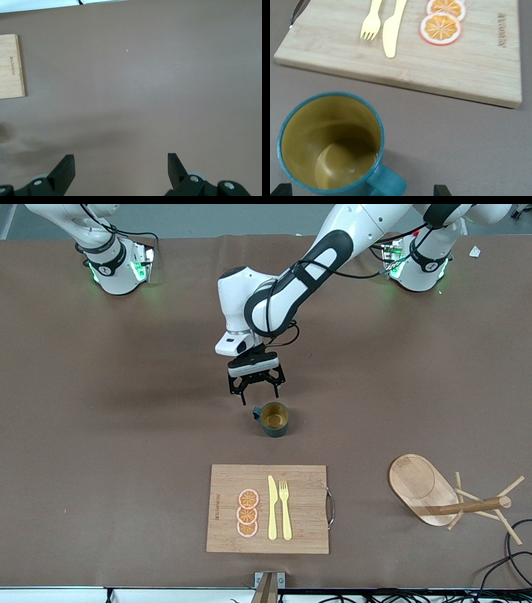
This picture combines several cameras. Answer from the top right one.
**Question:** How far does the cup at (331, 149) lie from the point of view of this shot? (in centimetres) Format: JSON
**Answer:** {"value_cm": 26.6}

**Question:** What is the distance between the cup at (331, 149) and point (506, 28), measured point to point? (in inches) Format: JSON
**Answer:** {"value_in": 11.6}

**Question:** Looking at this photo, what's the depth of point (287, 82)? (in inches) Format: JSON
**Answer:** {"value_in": 12.5}

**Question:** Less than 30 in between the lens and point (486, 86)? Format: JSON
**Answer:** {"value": true}

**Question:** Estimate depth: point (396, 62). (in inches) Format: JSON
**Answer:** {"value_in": 12.7}

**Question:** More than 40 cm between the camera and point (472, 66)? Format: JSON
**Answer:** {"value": false}

